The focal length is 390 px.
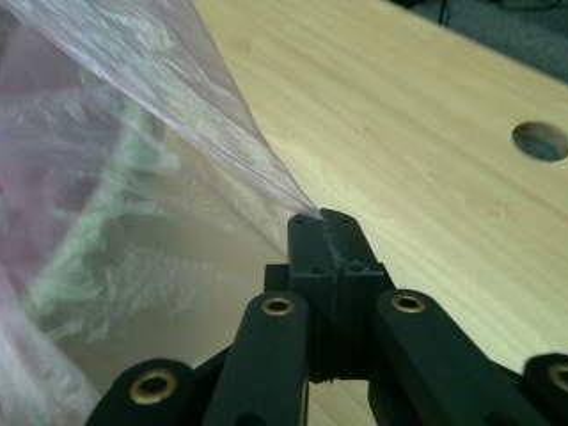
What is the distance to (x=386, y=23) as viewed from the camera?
17.92 inches

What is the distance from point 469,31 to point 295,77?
1.421 metres

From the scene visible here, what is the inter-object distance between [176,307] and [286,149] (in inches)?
6.75

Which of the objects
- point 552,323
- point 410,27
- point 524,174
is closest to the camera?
point 552,323

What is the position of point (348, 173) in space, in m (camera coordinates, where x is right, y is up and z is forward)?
(0.057, 0.035, 0.339)

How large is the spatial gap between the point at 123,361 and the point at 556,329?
0.290m

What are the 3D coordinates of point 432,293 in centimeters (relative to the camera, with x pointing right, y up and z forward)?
(10.6, -5.8, 27.5)

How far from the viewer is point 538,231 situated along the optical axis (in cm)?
29.6

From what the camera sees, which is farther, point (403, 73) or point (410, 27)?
point (410, 27)

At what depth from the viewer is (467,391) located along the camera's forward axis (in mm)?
48

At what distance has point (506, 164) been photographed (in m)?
0.334

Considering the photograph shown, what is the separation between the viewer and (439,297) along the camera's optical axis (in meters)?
0.274

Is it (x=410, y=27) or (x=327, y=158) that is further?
(x=410, y=27)

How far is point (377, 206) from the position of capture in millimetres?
318

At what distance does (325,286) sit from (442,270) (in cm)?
23.5

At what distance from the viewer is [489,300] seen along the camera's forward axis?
10.62 inches

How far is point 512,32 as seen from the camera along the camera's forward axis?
4.847 feet
